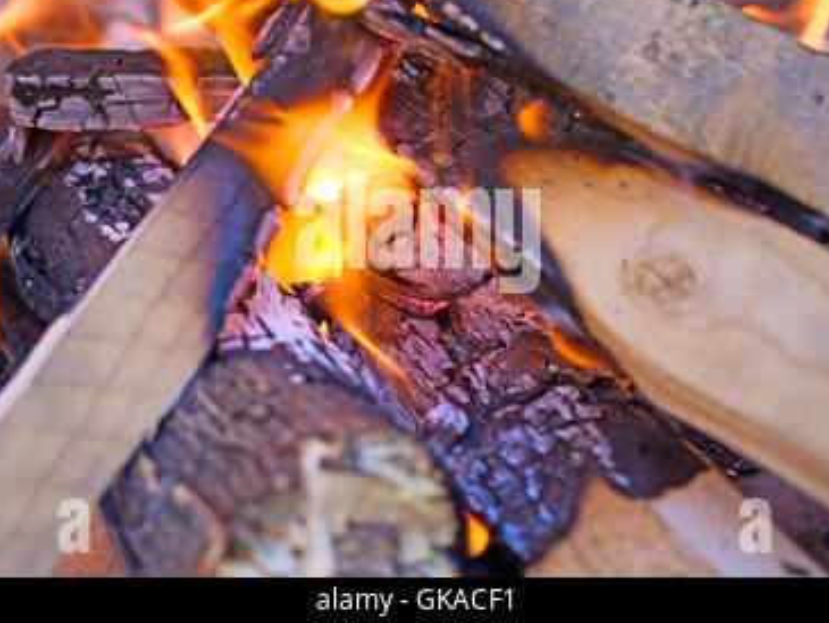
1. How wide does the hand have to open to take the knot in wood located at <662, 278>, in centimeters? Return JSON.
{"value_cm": 2.0}
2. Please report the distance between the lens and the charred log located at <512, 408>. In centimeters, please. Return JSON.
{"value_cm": 37.9}
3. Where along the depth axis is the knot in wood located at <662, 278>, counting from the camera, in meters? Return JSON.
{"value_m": 0.336}
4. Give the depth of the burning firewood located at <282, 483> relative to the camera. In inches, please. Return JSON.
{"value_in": 12.2}
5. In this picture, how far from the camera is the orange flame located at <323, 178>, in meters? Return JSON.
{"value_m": 0.433}
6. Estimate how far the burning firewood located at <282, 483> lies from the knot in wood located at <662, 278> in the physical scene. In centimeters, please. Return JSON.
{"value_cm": 12.6}
